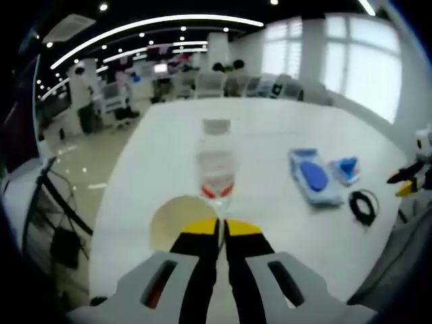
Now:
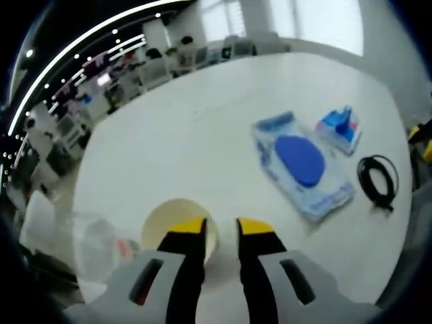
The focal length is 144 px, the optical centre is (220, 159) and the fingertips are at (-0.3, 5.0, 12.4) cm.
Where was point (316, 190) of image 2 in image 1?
[320, 193]
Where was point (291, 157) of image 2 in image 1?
[309, 173]
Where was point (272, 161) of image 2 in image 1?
[297, 171]
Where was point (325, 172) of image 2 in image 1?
[327, 186]
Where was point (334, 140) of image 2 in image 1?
[338, 174]
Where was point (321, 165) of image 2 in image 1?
[326, 182]
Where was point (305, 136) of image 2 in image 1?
[321, 166]
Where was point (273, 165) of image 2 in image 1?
[297, 173]
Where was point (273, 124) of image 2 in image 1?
[303, 153]
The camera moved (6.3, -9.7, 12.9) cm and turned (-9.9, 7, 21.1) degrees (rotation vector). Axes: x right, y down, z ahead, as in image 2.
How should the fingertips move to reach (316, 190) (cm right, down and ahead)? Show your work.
In image 1: (320, 193)
Lens distortion: too large to triangulate
Estimated depth ≈ 17.3 cm
Right of the camera ≈ 14.1 cm
Down from the camera ≈ 4.5 cm
Offset = (right, down, depth) - fingertips = (14.1, 4.5, 17.3) - (-0.3, 5.0, 12.4) = (14.4, -0.5, 4.9) cm
Would closing now pinch that exact spot? no
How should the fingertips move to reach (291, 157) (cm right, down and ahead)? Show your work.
In image 1: (309, 173)
Lens distortion: too large to triangulate
Estimated depth ≈ 21.5 cm
Right of the camera ≈ 11.5 cm
Down from the camera ≈ -0.3 cm
Offset = (right, down, depth) - fingertips = (11.5, -0.3, 21.5) - (-0.3, 5.0, 12.4) = (11.8, -5.3, 9.1) cm
Would closing now pinch that exact spot? no
